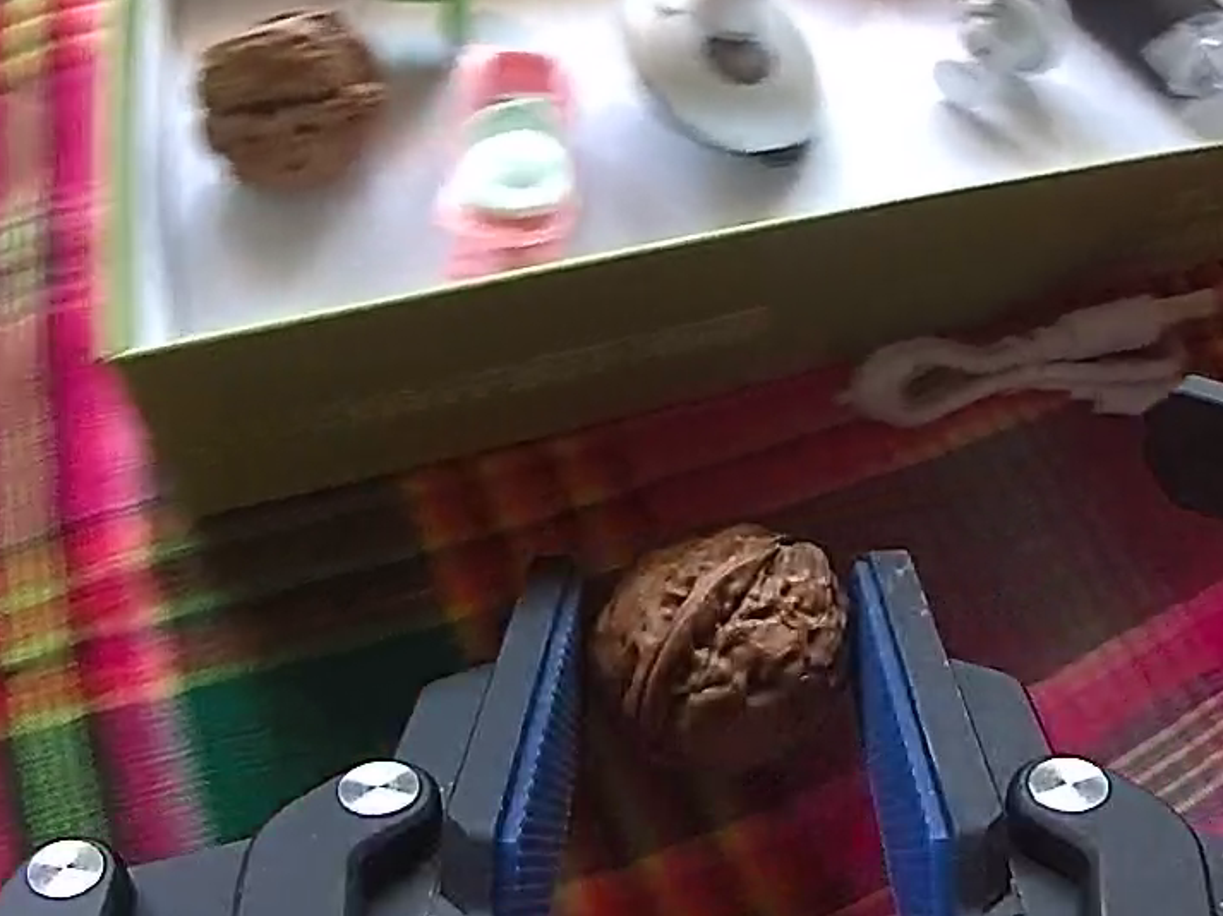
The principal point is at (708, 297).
Using the camera axes x right, y up, z backward, what are the x, y, z coordinates of the walnut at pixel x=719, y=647 in centimeters?
(0.1, -3.4, -10.4)
